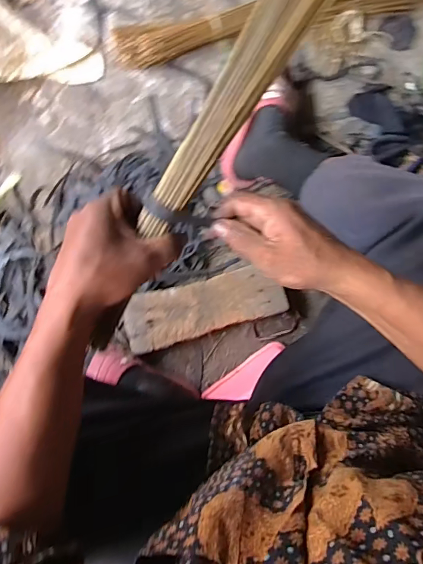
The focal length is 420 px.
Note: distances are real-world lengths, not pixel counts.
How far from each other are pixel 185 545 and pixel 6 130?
2.820 ft

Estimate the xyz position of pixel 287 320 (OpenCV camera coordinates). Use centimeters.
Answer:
(15.3, 7.7, 85.5)

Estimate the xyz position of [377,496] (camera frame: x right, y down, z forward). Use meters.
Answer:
(0.112, 0.145, 0.287)

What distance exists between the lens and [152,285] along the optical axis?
0.82m

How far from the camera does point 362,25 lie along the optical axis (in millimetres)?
911

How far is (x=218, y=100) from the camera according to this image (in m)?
0.37

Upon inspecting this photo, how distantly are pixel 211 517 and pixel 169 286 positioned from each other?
1.776ft

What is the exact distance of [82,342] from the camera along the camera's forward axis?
0.37m

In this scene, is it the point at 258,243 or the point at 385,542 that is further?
the point at 258,243

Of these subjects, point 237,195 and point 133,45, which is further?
point 133,45

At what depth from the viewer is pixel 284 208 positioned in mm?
387

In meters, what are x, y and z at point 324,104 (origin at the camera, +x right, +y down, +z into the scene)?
(0.241, -0.382, 0.909)

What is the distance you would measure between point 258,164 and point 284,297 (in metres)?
0.26

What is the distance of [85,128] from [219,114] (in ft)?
1.83

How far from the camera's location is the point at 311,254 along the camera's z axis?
0.38 meters

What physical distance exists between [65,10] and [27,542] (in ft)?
2.99

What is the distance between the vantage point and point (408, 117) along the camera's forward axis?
880mm

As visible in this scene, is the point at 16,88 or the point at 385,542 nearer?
the point at 385,542

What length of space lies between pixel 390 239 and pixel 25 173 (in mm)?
700

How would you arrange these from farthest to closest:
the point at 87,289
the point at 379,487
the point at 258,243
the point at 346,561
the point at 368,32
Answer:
the point at 368,32 > the point at 258,243 > the point at 87,289 > the point at 379,487 > the point at 346,561

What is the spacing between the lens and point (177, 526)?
1.080 feet

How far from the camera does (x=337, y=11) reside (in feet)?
2.92

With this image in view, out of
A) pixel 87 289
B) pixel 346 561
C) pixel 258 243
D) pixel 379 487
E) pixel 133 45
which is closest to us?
pixel 346 561
